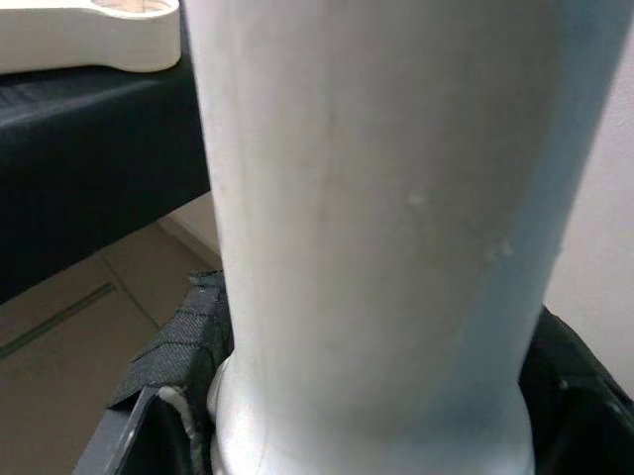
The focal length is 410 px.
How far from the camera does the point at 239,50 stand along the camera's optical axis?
45 mm

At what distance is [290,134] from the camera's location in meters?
0.046

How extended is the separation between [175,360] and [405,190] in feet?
0.150

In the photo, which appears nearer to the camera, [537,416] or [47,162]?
[537,416]

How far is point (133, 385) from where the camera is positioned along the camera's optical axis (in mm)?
61

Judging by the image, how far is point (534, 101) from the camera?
4.3 centimetres

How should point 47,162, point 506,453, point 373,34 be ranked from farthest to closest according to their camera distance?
point 47,162 → point 506,453 → point 373,34

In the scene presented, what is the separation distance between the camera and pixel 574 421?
2.43 inches

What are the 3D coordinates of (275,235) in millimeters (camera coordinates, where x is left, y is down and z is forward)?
(6, 0, 52)

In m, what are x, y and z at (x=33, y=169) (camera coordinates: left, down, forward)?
(0.155, -0.037, 0.217)

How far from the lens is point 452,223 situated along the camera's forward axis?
0.158ft

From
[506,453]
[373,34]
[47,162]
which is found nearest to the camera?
[373,34]

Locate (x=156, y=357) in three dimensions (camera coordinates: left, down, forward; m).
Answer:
(0.026, 0.020, 0.065)

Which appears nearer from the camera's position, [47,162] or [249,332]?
[249,332]

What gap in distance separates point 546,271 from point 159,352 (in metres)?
0.063

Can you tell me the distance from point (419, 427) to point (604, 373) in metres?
0.032

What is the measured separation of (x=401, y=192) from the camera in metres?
0.047

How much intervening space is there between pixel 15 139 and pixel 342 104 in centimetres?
23.2

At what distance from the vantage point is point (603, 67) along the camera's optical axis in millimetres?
46

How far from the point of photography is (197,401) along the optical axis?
64 millimetres

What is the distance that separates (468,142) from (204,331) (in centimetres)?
5.2

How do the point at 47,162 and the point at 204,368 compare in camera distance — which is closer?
the point at 204,368
